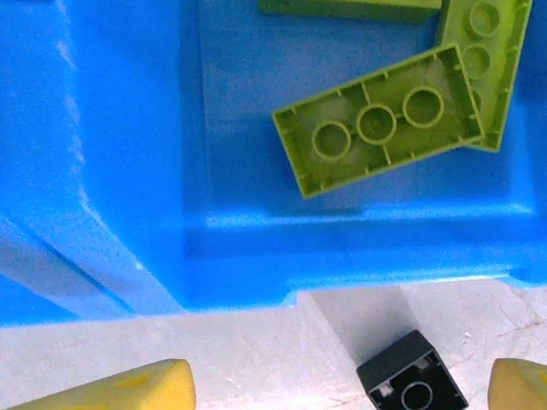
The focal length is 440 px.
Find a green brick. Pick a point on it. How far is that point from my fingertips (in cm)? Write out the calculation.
Where the fingertips would meet: pixel (341, 383), depth ≈ 9.3 cm
Green brick: pixel (406, 113), depth ≈ 14.3 cm
Ahead = object depth - fingertip depth = 14.3 - 9.3 = 5.0 cm
Right of the fingertips ≈ 2.2 cm
Down from the fingertips ≈ -7.0 cm
Straight-line distance = √(ahead² + right² + down²) = √(5.0² + 2.2² + (-7.0)²) = 8.9 cm
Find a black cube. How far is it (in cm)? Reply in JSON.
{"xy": [411, 388], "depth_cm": 17.0}
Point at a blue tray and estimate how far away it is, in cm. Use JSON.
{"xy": [190, 218], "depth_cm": 15.2}
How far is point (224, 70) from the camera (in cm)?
16.0
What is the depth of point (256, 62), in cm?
16.2
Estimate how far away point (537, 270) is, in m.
0.135
